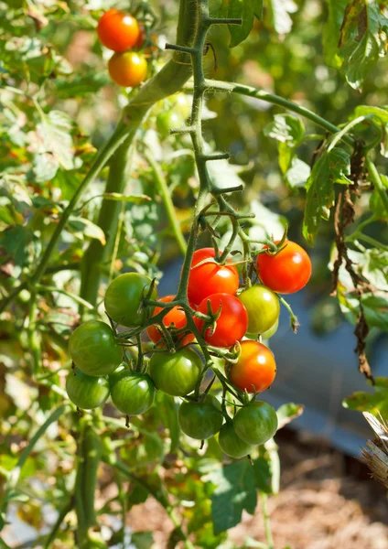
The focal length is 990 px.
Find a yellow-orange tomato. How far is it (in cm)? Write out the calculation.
Pixel: (253, 368)
Opposite edges: (248, 392), (260, 343)
Apparent size = sqrt((260 - 248)^2 + (392 - 343)^2) = 50 px
Physical size ≈ 2.7 cm
Distance = focal length * physical size / apparent size = 990 * 2.7 / 50 = 53.5 cm
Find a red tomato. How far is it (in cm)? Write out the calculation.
Pixel: (210, 277)
Opposite edges: (188, 277), (238, 277)
Apparent size = 238 - 188 = 50 px
Physical size ≈ 2.7 cm
Distance = focal length * physical size / apparent size = 990 * 2.7 / 50 = 53.5 cm
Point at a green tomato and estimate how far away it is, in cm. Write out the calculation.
Pixel: (94, 349)
Opposite edges: (80, 326), (111, 372)
Apparent size = sqrt((111 - 80)^2 + (372 - 326)^2) = 55 px
Physical size ≈ 3.0 cm
Distance = focal length * physical size / apparent size = 990 * 3.0 / 55 = 54.0 cm
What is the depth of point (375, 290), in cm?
73.4
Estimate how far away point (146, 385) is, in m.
0.536
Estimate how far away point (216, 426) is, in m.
0.552
